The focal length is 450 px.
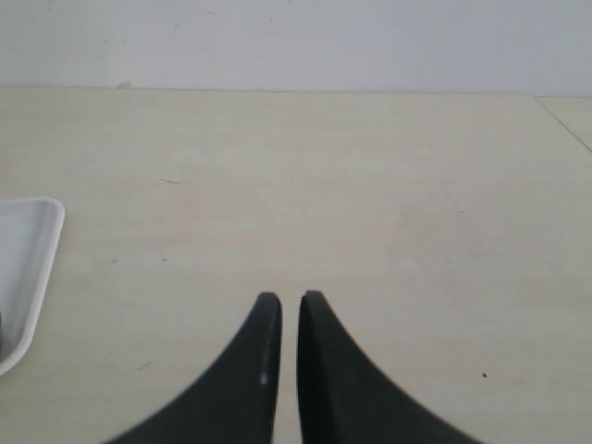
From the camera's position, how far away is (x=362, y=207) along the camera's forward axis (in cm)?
43.7

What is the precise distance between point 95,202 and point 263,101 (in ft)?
0.91

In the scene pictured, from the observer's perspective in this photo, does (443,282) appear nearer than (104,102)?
Yes

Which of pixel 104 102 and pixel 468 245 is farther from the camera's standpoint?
pixel 104 102

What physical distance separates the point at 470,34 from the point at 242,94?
0.31m

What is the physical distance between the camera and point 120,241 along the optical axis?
393mm

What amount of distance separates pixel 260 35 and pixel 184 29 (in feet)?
0.33

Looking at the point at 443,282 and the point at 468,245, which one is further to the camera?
the point at 468,245

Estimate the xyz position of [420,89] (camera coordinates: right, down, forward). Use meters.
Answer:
(0.178, -0.161, 0.647)

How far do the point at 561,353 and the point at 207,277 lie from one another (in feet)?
0.84

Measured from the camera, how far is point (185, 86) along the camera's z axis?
25.55 inches

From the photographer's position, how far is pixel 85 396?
0.28m

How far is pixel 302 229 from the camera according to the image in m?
0.41

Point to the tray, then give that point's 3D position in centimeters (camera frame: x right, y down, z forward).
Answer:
(28, 267), at (-21.1, 5.2, 36.5)

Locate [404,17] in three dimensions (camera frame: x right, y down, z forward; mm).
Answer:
(140, -236, 583)

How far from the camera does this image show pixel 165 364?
0.980 ft

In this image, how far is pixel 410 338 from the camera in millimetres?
318

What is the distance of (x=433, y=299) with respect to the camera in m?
0.35
